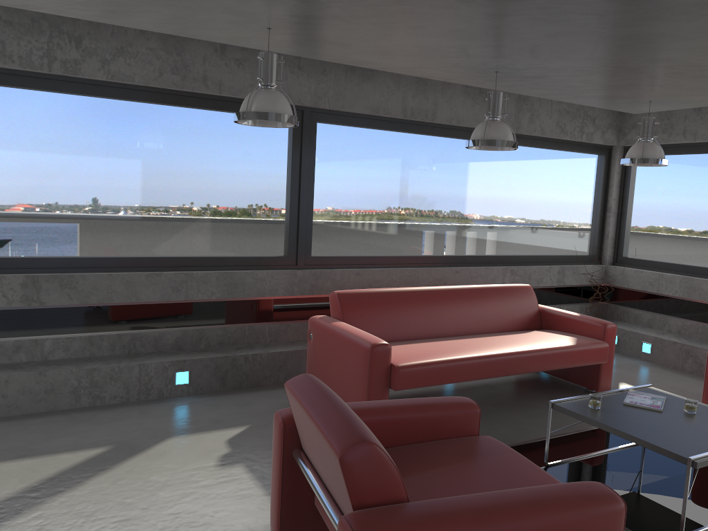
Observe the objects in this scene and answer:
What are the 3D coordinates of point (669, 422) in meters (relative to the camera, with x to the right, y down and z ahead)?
(1.89, 0.94, 3.67)

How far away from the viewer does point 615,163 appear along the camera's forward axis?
7635mm

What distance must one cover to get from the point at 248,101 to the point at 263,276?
2222 millimetres

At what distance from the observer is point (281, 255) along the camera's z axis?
574cm

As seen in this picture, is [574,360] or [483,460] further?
[574,360]

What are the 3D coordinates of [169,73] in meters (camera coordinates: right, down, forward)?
(-1.47, -1.54, 4.91)

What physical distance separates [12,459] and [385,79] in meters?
4.37

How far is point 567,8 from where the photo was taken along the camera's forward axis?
3019 millimetres

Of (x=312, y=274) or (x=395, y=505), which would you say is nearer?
(x=395, y=505)

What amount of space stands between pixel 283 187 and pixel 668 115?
15.0ft

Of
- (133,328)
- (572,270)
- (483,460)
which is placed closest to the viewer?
(483,460)

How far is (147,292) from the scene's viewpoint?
503 cm

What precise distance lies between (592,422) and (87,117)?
4.23m

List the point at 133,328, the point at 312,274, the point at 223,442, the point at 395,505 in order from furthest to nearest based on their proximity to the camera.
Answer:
the point at 312,274 → the point at 133,328 → the point at 223,442 → the point at 395,505

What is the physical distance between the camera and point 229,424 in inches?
174

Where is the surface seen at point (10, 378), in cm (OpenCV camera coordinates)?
(-242, 80, 433)

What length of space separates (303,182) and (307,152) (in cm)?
28

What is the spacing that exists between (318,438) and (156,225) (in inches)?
134

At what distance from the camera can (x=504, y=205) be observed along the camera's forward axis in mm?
7010

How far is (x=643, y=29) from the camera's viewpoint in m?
3.30

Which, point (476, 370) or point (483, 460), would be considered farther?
point (476, 370)

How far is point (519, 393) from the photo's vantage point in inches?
215

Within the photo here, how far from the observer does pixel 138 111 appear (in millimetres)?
4967
